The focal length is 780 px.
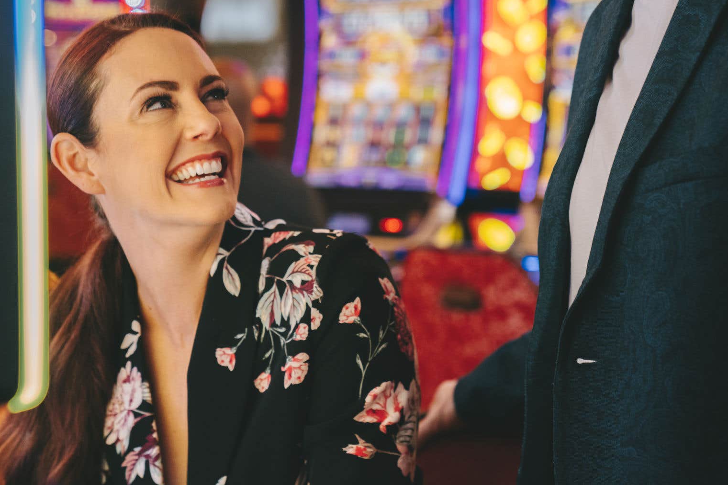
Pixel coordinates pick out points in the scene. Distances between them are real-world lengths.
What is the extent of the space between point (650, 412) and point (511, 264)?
0.99 metres

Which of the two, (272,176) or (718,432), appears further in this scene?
(272,176)

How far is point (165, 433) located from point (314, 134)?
284 centimetres

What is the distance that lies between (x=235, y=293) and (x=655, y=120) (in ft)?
2.11

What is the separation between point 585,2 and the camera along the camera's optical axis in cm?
325

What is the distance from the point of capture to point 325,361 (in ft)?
3.74

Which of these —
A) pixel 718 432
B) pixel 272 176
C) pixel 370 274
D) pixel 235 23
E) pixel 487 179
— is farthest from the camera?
pixel 235 23

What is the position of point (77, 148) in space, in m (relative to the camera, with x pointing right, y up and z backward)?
(-0.41, 0.14, -1.11)

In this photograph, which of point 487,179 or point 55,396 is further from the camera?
point 487,179

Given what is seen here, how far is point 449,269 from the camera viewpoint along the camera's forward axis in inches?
82.7

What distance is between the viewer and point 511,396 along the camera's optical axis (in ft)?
4.42

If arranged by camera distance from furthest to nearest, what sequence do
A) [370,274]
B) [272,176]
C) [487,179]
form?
[487,179] → [272,176] → [370,274]

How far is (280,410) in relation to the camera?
1.13 m

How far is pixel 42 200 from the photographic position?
0.65 meters

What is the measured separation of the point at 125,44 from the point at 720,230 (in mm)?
819

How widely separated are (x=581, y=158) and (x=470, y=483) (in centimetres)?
56

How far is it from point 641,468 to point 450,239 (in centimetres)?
256

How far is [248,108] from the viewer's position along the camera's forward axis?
2.87 metres

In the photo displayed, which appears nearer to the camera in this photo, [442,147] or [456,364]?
[456,364]

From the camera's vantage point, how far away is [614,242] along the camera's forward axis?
3.56ft

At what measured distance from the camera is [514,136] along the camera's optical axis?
3.46m

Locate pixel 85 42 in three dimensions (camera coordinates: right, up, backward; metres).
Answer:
(-0.40, 0.28, -1.08)

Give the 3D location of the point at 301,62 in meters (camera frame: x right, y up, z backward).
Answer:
(-0.31, 0.90, -3.88)
